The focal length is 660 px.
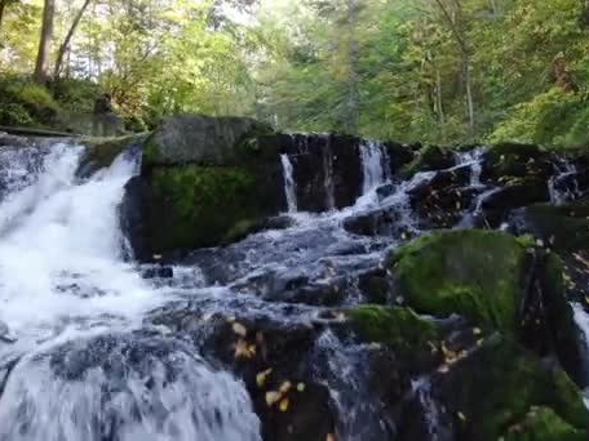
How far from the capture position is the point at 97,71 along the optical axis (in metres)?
17.1

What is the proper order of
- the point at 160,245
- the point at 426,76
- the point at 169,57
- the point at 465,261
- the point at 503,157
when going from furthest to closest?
the point at 426,76 > the point at 169,57 > the point at 503,157 > the point at 160,245 > the point at 465,261

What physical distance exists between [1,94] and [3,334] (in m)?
9.17

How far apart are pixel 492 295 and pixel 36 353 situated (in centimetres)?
346

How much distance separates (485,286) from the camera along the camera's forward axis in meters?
5.33

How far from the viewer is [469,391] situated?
432cm

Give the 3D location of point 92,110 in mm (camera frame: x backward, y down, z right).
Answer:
(-14486, -2422, -4433)

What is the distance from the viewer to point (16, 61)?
18672 mm

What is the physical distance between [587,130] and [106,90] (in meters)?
10.8

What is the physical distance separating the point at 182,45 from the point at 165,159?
858 cm

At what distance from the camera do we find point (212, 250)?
26.9ft

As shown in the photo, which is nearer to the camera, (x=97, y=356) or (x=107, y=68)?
(x=97, y=356)

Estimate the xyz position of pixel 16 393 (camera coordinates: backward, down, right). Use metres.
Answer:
(-3.97, 1.04, -1.67)

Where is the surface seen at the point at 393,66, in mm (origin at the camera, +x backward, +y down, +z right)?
(-20972, -4909, 3143)

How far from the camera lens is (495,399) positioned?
430cm

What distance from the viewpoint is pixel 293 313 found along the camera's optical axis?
4.86 meters

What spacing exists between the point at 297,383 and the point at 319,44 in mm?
22094

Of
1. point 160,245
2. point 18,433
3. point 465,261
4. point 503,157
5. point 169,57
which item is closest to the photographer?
point 18,433

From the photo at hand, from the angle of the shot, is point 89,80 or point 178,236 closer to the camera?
point 178,236

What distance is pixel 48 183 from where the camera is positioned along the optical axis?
880 centimetres

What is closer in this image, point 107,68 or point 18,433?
point 18,433

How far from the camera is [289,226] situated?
8735mm

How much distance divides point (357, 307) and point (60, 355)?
204 cm
